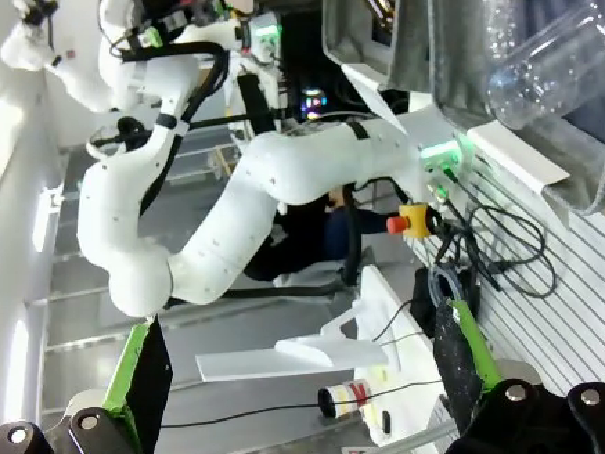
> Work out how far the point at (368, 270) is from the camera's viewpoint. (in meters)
Roughly 1.26 metres
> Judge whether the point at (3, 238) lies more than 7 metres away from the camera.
No
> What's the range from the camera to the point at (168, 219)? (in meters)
Roughly 4.80 metres
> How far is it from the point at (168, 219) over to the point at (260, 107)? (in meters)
Roughly 3.14 metres
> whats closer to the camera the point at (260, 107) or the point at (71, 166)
The point at (260, 107)
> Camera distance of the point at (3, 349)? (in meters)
Roughly 2.85 metres
